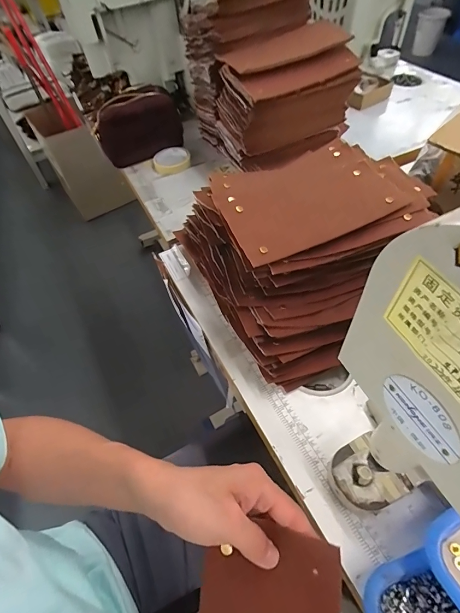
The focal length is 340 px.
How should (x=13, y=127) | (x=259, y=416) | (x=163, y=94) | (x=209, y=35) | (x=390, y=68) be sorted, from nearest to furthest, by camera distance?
(x=259, y=416) → (x=209, y=35) → (x=163, y=94) → (x=390, y=68) → (x=13, y=127)

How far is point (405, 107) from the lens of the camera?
918 mm

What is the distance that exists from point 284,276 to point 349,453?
23.3 cm

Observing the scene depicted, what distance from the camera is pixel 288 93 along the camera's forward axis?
2.007ft

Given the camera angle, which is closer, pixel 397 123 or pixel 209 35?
pixel 209 35

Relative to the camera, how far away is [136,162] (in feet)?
2.676

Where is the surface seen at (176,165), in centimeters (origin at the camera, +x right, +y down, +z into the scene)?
(-12.5, -32.6, 78.5)

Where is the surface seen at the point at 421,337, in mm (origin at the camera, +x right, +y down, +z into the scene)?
(93, 15, 164)

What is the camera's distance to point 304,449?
1.406ft

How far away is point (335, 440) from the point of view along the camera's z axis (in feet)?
1.410

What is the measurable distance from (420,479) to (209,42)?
2.588 feet

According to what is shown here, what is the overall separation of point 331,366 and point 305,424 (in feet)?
0.295

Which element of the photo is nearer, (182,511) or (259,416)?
(182,511)

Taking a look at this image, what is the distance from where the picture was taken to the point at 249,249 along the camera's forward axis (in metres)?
0.434

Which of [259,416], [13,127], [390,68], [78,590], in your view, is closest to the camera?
[78,590]

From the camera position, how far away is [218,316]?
0.545 meters

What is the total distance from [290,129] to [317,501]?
635 millimetres

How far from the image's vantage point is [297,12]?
685mm

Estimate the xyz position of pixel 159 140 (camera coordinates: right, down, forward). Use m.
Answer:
(-0.167, -0.393, 0.799)

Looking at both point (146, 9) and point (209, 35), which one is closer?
point (209, 35)

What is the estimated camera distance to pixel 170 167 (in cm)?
77.9

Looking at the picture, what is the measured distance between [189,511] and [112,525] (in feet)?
1.088

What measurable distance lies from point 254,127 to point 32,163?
62.42 inches
